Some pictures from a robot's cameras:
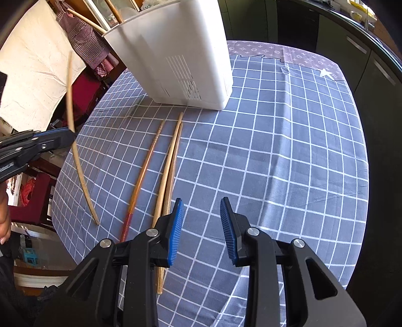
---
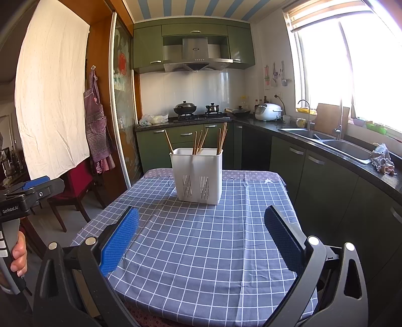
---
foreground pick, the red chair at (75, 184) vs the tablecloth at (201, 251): The tablecloth
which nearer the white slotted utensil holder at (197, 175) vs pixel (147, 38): The white slotted utensil holder at (197, 175)
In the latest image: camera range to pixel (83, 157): 1080 mm
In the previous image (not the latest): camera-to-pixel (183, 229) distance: 162 mm
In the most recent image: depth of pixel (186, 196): 471 mm
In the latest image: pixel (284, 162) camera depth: 1028 mm
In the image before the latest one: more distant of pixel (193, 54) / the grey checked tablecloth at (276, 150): The grey checked tablecloth at (276, 150)
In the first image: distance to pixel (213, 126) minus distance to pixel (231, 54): -61 mm
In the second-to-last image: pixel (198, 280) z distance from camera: 134 mm
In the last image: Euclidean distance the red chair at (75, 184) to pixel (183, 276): 1333 mm
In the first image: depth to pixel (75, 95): 829 mm
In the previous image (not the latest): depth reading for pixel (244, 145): 178 mm
